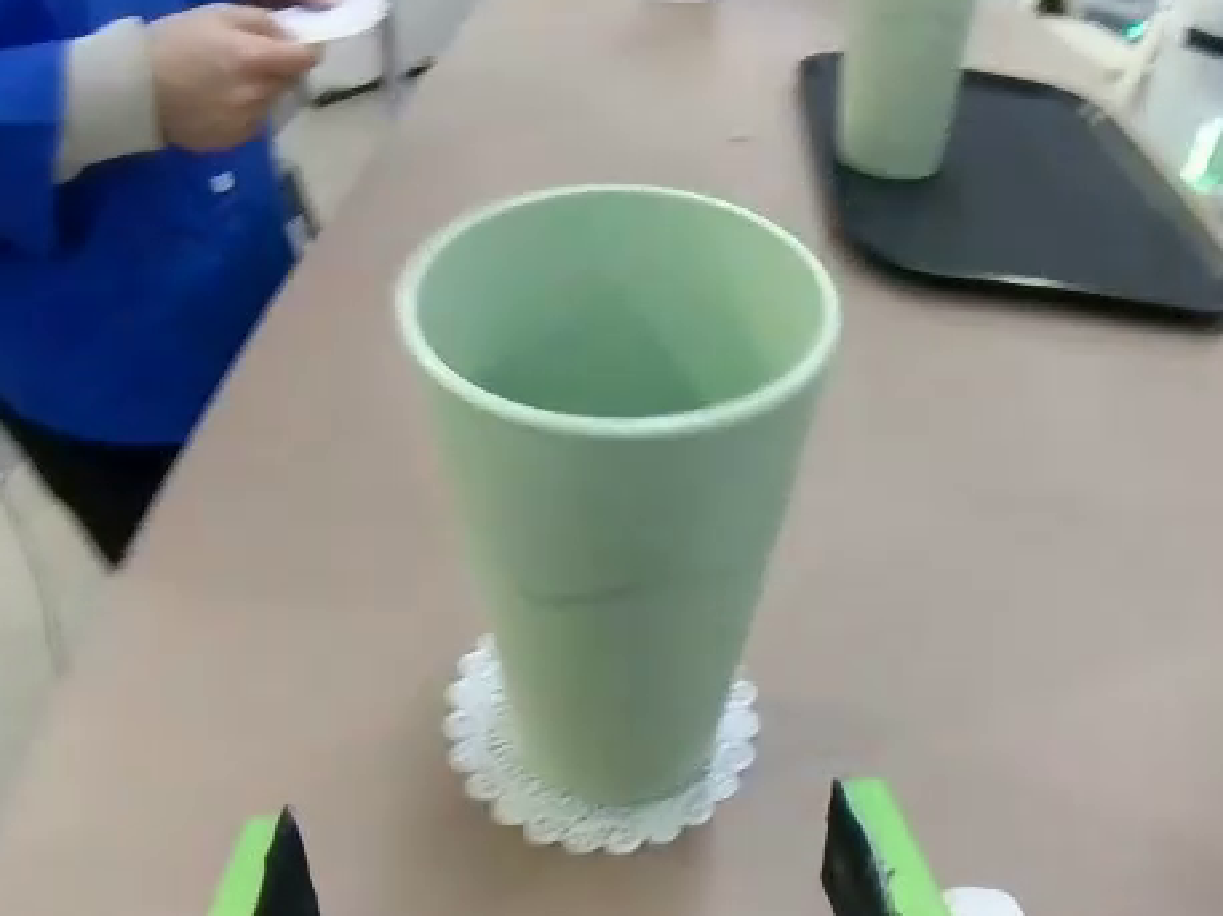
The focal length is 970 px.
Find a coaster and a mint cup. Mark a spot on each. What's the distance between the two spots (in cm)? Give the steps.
Coaster: at (548, 815), depth: about 26.8 cm
Mint cup: at (620, 343), depth: about 23.2 cm
Difference in the image plane: about 13.0 cm
Depth difference = 26.8 - 23.2 = 3.6 cm
Straight-line distance = sqrt(difference in the image plane^2 + depth difference^2) = sqrt(13.0^2 + 3.6^2) = 13.5 cm
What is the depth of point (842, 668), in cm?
30.4
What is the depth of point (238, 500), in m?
0.362
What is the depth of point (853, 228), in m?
0.491
